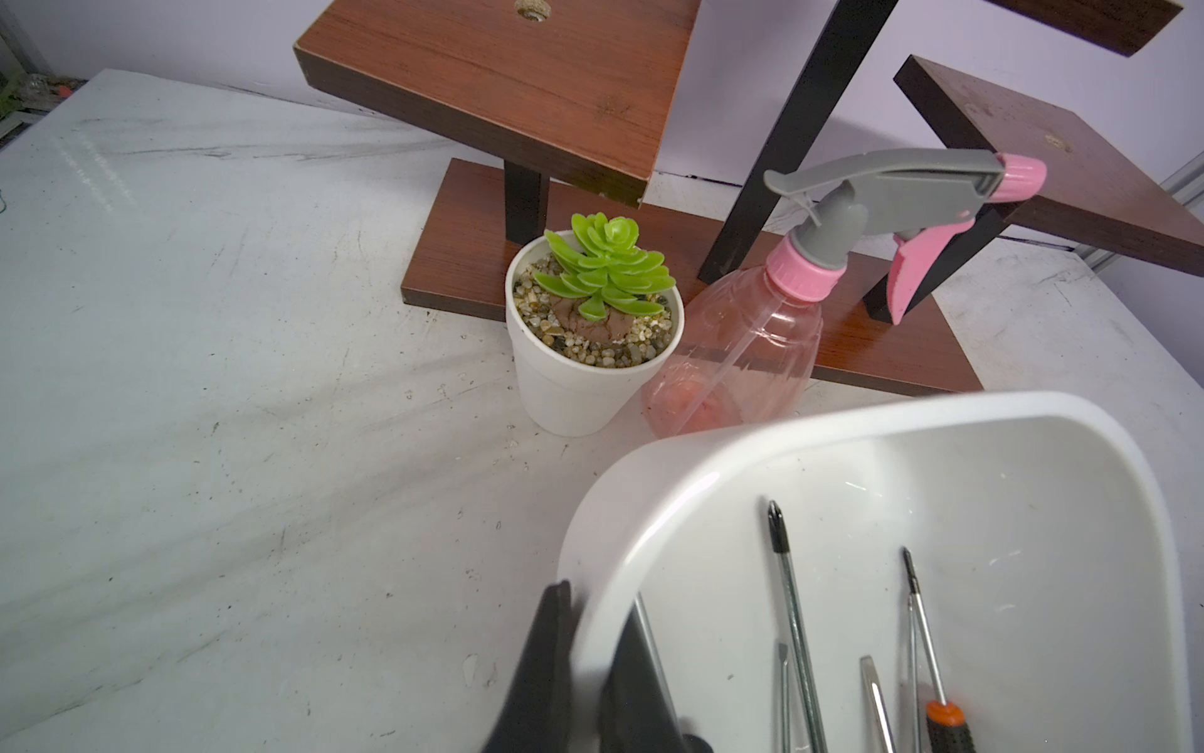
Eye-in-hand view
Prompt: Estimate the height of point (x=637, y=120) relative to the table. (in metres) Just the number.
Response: 0.154

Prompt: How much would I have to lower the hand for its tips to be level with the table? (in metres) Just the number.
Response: 0.135

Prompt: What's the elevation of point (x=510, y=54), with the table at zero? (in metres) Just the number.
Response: 0.157

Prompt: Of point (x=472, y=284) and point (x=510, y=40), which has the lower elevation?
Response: point (x=472, y=284)

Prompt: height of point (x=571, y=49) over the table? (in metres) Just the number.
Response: 0.160

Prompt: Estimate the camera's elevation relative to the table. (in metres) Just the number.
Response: 0.239

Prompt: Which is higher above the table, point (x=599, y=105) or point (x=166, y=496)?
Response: point (x=599, y=105)

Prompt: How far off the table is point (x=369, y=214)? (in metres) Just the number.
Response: 0.000

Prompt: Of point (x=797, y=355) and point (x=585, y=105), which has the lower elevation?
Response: point (x=797, y=355)

